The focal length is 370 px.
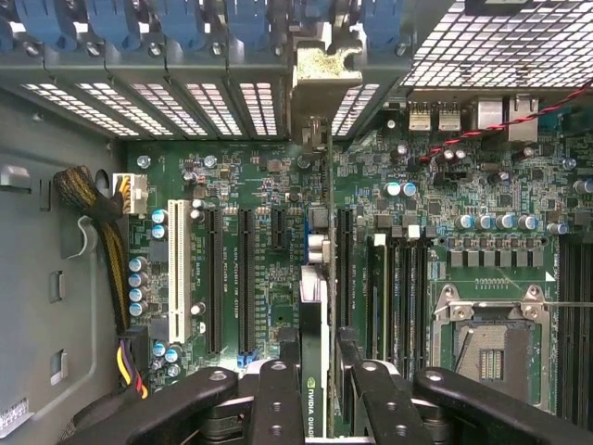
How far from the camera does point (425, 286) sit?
0.746 feet

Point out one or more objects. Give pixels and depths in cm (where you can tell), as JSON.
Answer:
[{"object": "motherboard", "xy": [259, 168], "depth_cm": 23.0}, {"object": "gpu", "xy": [317, 279]}, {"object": "CPU socket", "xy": [485, 342], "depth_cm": 23.1}]

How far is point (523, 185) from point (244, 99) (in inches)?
7.37

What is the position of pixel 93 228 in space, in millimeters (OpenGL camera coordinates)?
(-106, -1, -189)

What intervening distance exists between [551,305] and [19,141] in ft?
0.96

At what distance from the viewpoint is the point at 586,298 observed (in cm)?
23.2

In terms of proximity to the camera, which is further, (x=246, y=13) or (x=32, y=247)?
(x=32, y=247)

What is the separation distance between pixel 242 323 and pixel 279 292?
3.0 centimetres

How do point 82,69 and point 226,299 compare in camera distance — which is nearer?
point 82,69

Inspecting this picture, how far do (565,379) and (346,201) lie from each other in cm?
18.2

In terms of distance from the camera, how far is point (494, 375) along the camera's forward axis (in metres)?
0.23

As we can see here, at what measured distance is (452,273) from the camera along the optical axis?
0.23 meters

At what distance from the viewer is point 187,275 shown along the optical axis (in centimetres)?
22.5

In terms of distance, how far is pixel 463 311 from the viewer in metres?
0.23

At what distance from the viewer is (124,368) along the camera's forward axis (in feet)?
0.64

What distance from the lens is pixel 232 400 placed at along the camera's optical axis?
0.317 feet

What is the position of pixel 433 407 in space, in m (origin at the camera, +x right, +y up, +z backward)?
(0.037, -0.048, -0.097)

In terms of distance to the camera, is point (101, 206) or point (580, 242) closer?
point (101, 206)
